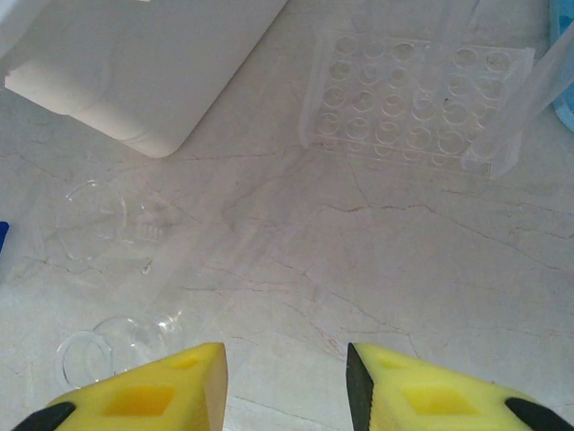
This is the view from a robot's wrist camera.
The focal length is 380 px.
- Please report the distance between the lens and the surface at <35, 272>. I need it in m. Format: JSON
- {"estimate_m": 0.292}
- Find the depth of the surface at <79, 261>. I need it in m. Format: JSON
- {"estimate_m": 0.288}
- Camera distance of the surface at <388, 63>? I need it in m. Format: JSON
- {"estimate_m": 0.246}
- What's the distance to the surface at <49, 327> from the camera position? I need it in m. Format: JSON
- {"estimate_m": 0.281}
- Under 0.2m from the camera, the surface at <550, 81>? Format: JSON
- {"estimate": false}
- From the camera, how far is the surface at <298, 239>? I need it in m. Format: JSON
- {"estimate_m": 0.263}
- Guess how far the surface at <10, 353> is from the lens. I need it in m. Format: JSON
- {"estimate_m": 0.281}
